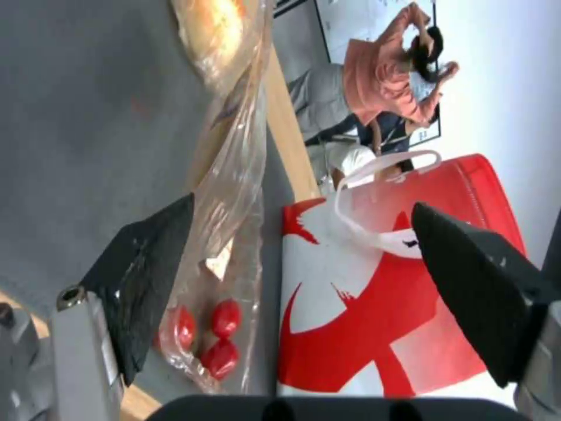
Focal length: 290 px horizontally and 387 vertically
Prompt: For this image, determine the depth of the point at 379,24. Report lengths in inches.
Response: Depth: 102.0 in.

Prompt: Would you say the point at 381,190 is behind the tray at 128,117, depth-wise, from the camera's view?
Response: yep

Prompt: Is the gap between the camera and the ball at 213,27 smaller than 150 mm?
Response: nope

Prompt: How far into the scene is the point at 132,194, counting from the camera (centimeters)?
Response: Roughly 19.2 cm.

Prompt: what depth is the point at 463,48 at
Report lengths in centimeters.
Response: 249.9 cm or so.

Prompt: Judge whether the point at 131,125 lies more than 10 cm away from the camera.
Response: yep

